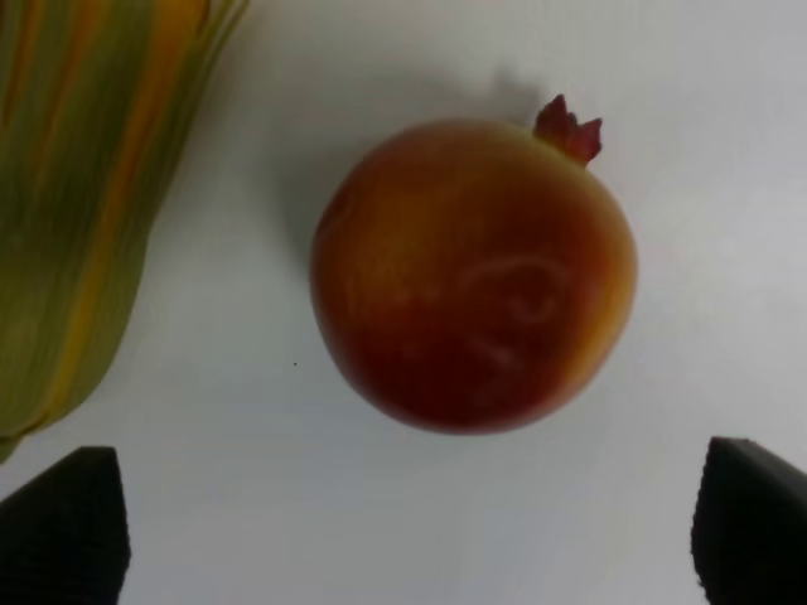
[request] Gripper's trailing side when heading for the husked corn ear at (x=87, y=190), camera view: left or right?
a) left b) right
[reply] b
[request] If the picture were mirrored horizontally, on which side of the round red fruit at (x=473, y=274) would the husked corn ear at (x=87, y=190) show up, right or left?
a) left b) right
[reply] b
